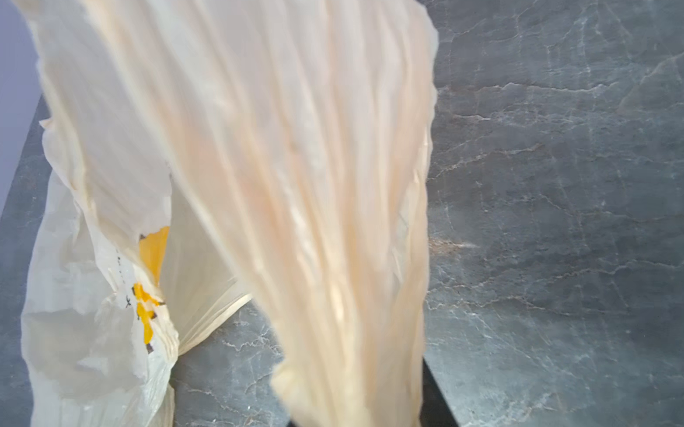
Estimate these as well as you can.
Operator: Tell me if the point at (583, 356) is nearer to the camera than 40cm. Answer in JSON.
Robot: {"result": true}
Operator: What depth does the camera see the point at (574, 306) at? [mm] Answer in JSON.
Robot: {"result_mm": 151}
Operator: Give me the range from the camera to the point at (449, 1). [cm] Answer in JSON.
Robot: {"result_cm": 20.8}
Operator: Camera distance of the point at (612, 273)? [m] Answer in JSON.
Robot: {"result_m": 0.145}
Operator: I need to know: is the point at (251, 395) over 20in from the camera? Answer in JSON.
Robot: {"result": false}
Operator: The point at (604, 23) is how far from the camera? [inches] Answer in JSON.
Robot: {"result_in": 6.3}
